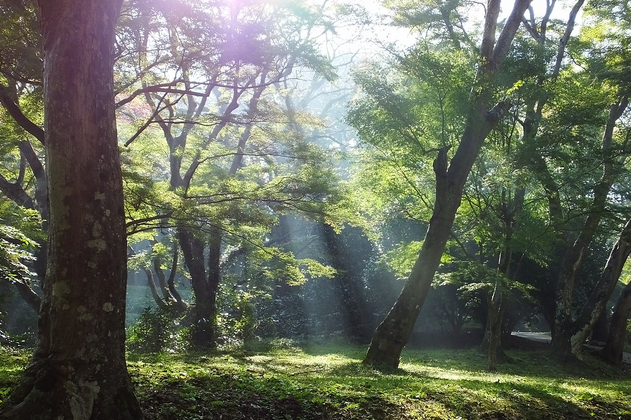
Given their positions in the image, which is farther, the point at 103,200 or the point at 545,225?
the point at 545,225

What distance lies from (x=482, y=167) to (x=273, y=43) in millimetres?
5119

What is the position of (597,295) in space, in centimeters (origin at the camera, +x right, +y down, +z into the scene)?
(670, 205, 1113)

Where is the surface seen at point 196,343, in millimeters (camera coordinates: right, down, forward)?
(-2706, 3046, 10652)

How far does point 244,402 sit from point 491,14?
7.24 metres

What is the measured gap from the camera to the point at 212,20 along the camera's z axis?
613 centimetres

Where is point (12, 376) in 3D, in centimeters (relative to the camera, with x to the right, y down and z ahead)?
(-265, 145, 410)

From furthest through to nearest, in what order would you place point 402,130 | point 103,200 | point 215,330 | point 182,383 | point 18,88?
point 215,330, point 402,130, point 18,88, point 182,383, point 103,200

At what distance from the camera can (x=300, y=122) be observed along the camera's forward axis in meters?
9.03

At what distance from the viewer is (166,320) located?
9919mm

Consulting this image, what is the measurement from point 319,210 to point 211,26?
3392mm

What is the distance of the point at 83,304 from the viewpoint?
2.98 m

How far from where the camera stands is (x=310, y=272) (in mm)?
11890

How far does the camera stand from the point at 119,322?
10.4ft

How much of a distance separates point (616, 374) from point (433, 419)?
869 cm

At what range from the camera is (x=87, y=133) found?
311 cm

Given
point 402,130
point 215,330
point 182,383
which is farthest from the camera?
point 215,330

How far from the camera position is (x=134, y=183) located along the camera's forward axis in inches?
266

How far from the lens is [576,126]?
27.9 feet

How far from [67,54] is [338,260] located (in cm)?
1321

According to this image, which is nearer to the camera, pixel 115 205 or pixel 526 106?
pixel 115 205

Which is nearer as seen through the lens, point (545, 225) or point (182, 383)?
point (182, 383)

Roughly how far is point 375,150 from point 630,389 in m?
6.13
